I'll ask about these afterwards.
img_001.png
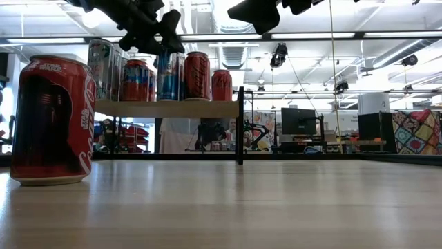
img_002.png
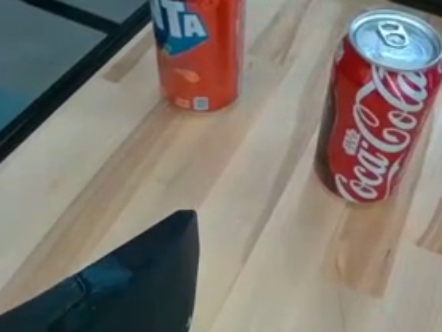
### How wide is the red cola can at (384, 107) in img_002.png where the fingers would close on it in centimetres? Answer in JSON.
{"value_cm": 6.0}

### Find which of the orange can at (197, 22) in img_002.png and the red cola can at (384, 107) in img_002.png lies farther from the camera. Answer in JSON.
{"value": "orange can"}

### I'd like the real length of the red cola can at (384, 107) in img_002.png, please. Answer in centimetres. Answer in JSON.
{"value_cm": 13.0}

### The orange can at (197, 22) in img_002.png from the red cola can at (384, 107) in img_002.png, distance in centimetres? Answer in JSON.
{"value_cm": 13.8}

